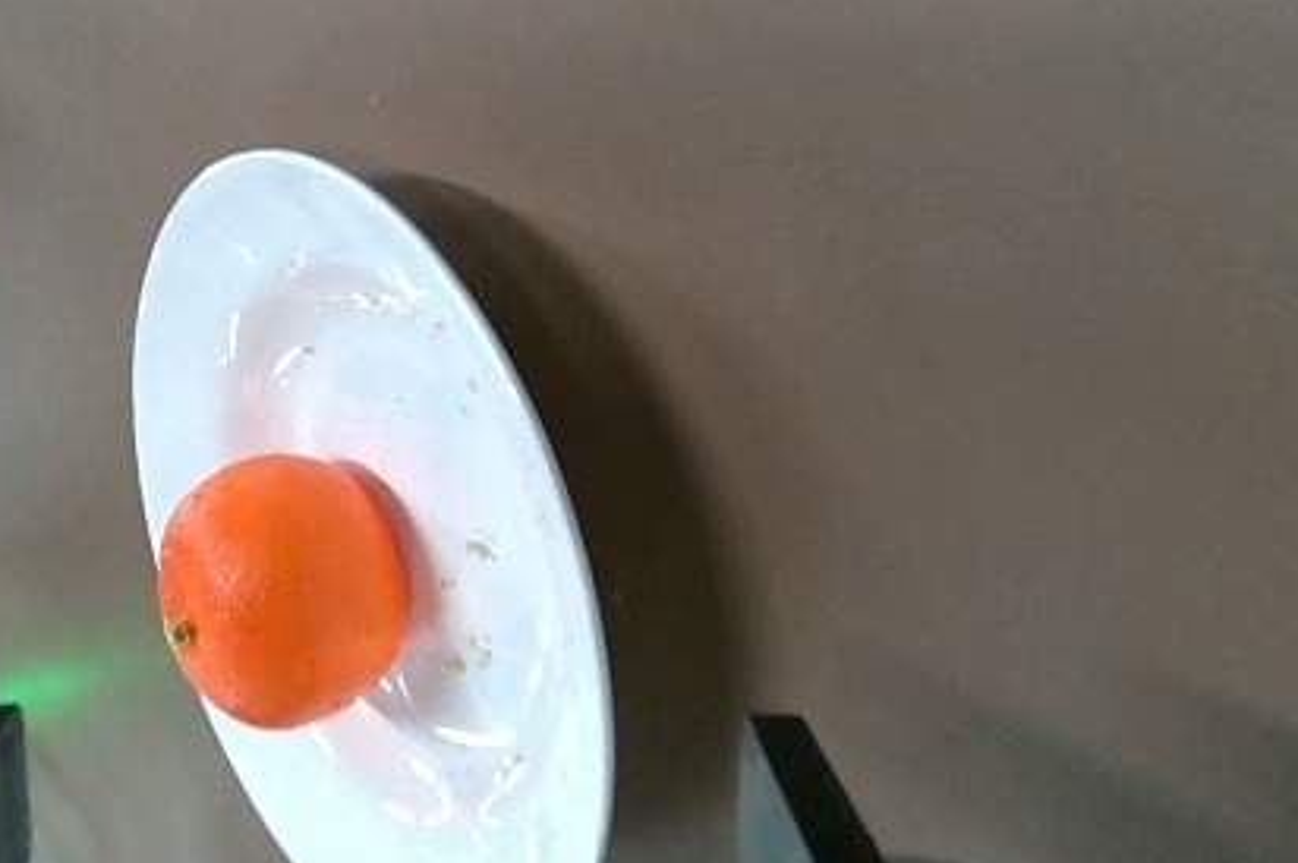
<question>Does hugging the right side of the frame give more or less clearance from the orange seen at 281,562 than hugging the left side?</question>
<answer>More</answer>
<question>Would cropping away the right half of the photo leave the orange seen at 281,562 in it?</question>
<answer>Yes</answer>
